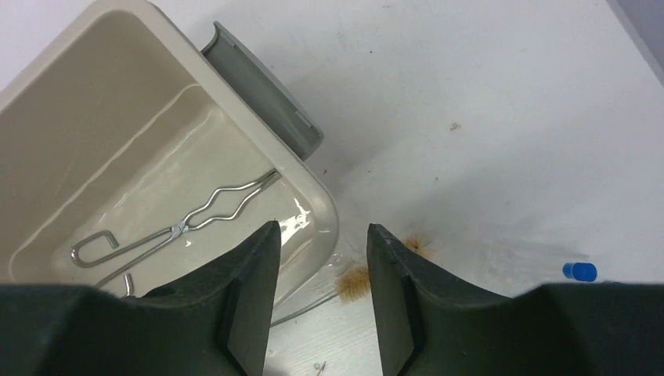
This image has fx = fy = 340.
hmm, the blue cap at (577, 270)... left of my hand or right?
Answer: Looks like right.
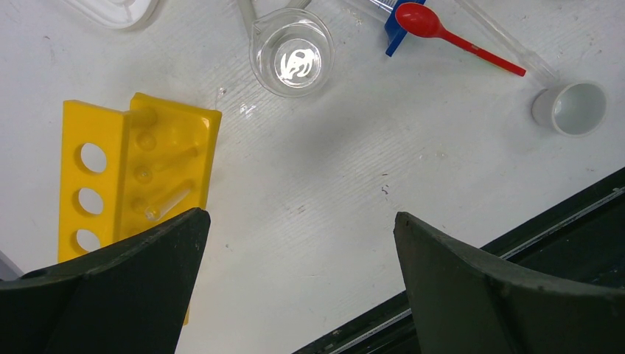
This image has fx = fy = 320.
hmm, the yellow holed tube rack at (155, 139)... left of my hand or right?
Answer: Looks like left.
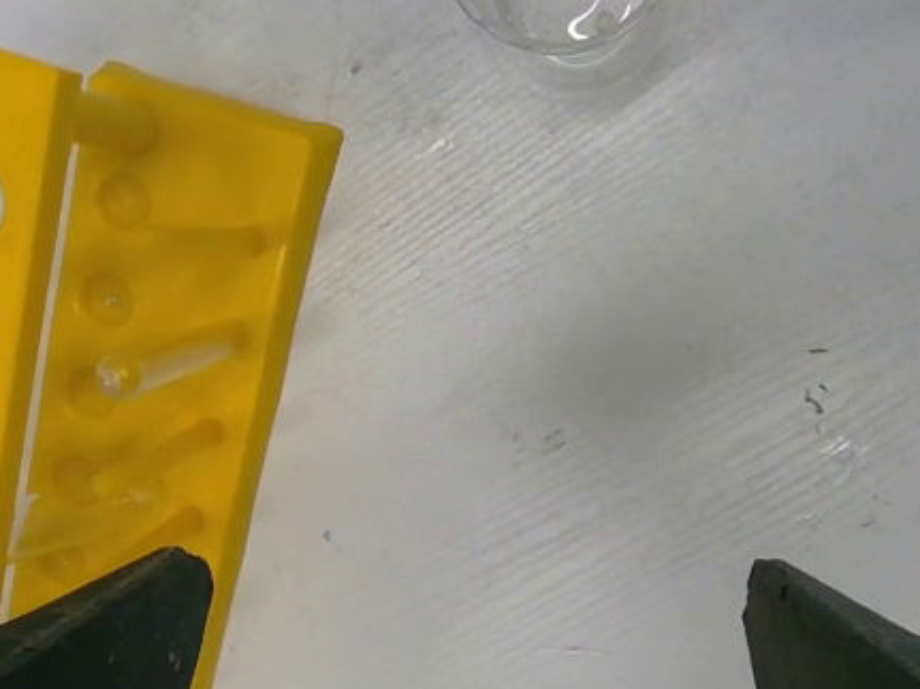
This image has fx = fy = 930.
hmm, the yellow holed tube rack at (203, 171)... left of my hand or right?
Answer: Looks like left.
